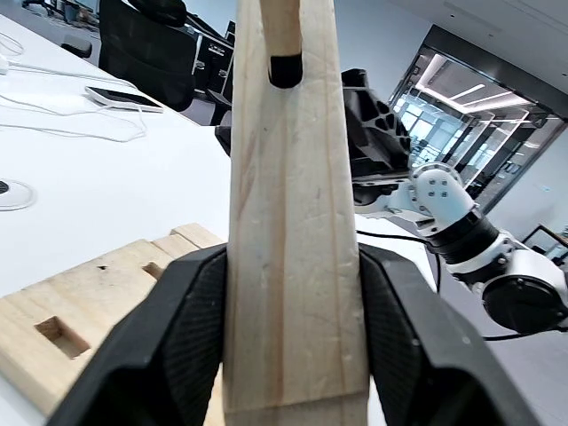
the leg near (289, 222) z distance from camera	84 mm
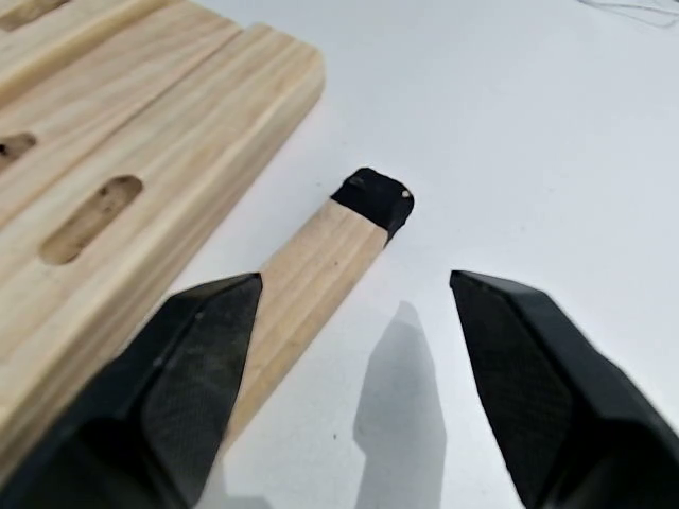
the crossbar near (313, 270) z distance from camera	108 mm
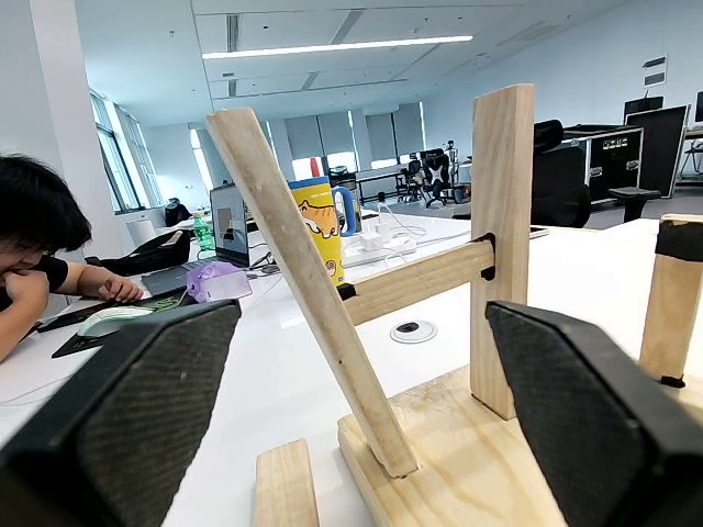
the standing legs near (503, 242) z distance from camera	213 mm
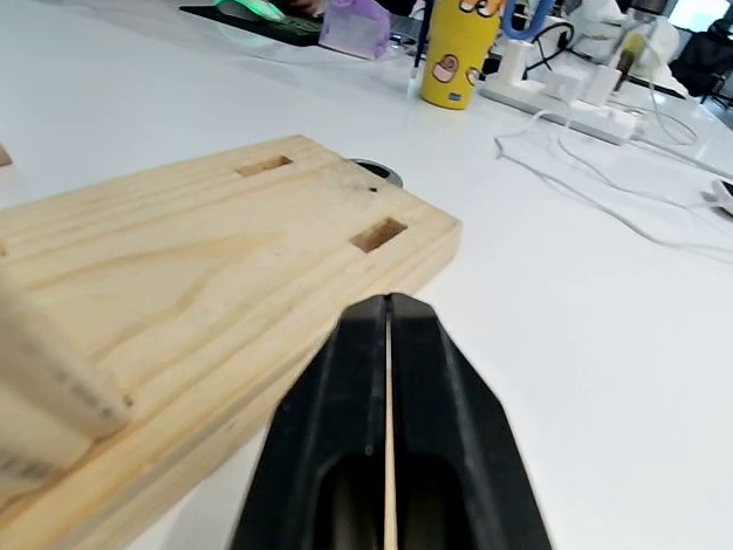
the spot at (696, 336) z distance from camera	207 mm
